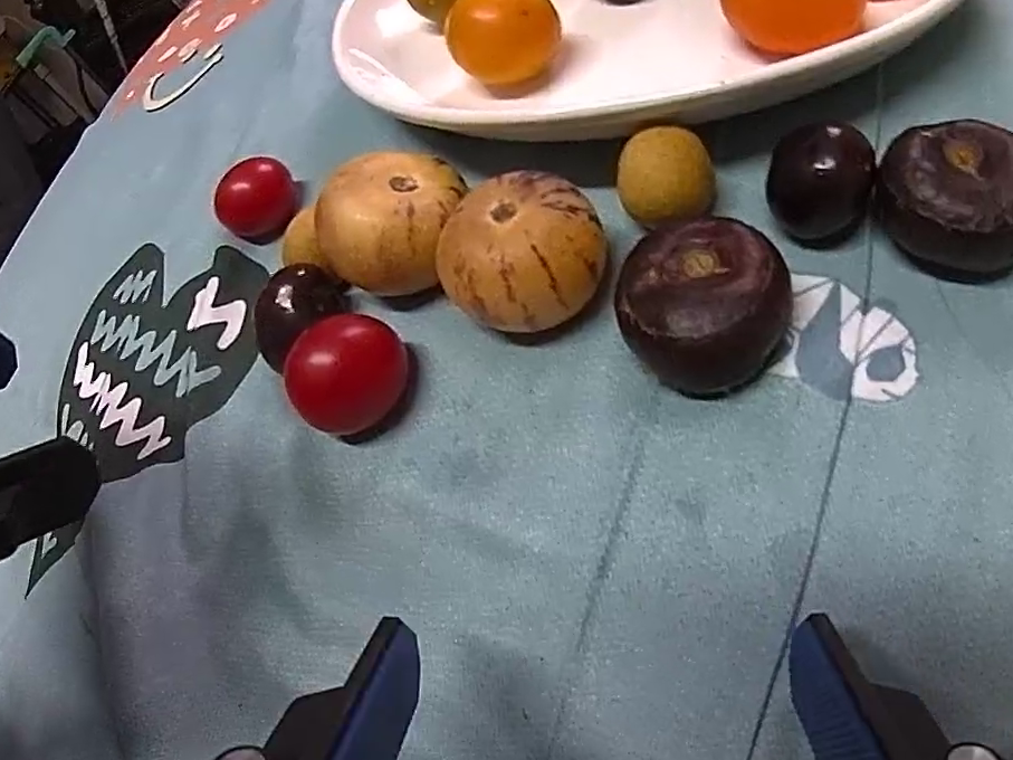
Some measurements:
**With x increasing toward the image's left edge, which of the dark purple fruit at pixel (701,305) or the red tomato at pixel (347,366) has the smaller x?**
The dark purple fruit.

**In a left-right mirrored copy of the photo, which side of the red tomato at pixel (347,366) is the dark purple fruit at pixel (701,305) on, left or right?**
Left.

